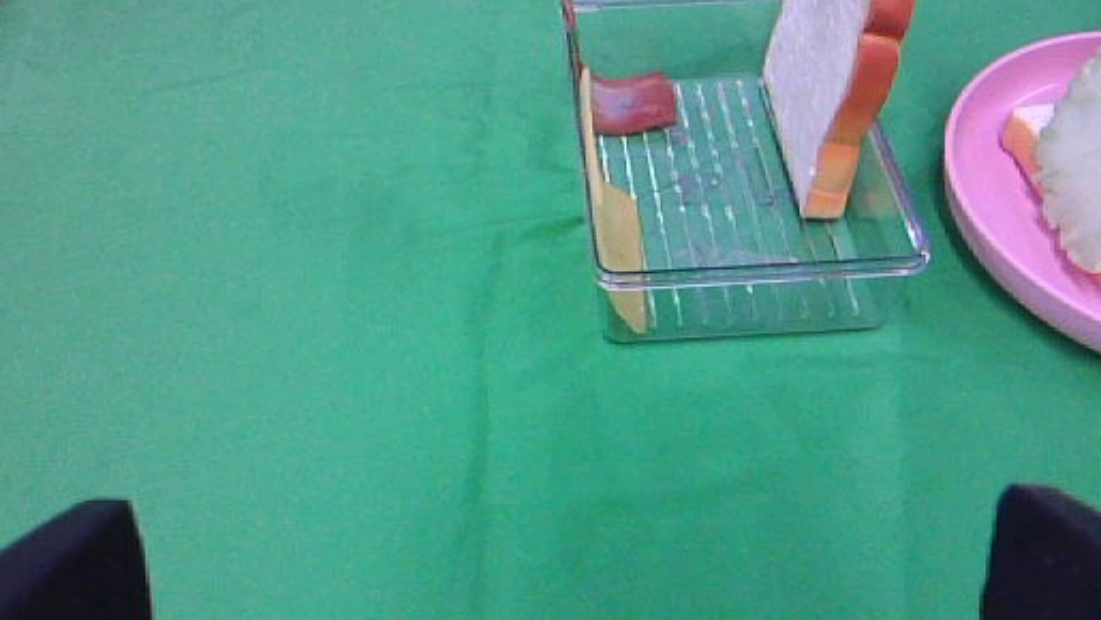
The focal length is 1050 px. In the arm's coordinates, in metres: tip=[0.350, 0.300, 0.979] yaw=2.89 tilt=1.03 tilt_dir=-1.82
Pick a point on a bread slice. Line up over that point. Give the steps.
Bread slice: pixel (832, 58)
Where the gripper would land: below the picture
Gap right in the picture ≈ 0.117 m
Gap up in the picture ≈ 0.301 m
Picture right, in the arm's axes = (cos(yaw), sin(yaw)) = (cos(2.89), sin(2.89)) = (-0.969, 0.249)
Picture up, in the arm's axes = (-sin(yaw), cos(yaw)) = (-0.249, -0.969)
Move = gap right × picture right + gap up × picture up = 0.117 × (-0.969, 0.249) + 0.301 × (-0.249, -0.969) = (-0.188, -0.263) m
Goal = tip + move = (0.350, 0.300) + (-0.188, -0.263) = (0.162, 0.037) m
Distance to move = √((-0.188)² + (-0.263)²) = 0.323 m
Lined up already (within 0.02 m)? 0.323 ≥ 0.02, so no
